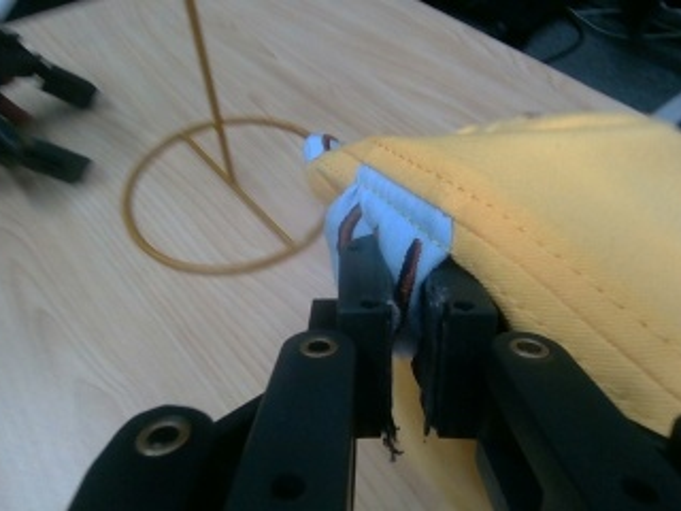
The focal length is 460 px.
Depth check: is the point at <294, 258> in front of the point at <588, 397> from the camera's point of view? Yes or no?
no
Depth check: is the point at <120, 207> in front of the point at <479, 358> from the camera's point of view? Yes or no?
no
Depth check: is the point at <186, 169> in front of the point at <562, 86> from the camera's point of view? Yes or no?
yes
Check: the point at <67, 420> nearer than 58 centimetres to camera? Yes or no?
yes
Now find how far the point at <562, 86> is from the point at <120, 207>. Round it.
That's roughly 40 centimetres.
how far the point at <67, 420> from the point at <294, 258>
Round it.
Estimated: 16 centimetres.
